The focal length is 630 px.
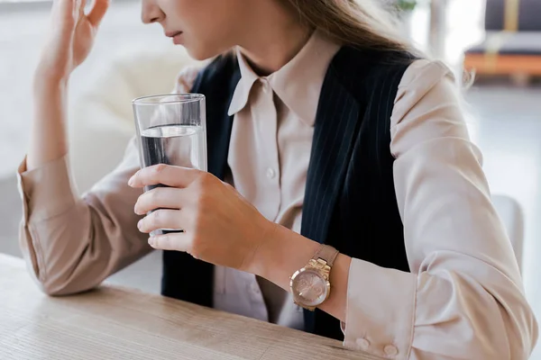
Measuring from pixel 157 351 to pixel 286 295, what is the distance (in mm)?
432

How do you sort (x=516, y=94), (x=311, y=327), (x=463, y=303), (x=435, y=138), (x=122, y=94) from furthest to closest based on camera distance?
(x=516, y=94)
(x=122, y=94)
(x=311, y=327)
(x=435, y=138)
(x=463, y=303)

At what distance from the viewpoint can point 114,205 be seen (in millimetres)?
1330

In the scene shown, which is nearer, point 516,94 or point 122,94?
point 122,94

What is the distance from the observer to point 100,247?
4.25ft

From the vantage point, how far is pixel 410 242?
1001 millimetres

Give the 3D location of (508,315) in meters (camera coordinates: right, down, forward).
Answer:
(0.32, 0.18, 0.85)

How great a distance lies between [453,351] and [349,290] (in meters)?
0.16

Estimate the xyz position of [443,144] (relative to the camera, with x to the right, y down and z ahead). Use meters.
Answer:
(0.27, -0.06, 0.99)

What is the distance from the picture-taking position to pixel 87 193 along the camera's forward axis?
1.34m

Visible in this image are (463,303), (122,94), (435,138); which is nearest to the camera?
(463,303)

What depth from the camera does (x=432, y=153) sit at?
0.99 m

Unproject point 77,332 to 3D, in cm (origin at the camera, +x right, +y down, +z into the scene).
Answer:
(-29, 23, 96)

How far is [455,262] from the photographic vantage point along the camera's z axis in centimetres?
88

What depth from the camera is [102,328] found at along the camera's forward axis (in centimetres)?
97

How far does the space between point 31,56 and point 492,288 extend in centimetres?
203

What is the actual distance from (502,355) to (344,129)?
493 millimetres

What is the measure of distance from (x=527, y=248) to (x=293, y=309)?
224 centimetres

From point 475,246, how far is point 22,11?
2.93 meters

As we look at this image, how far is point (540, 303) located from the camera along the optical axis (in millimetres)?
2674

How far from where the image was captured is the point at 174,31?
3.66ft

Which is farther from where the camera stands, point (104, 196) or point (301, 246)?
point (104, 196)
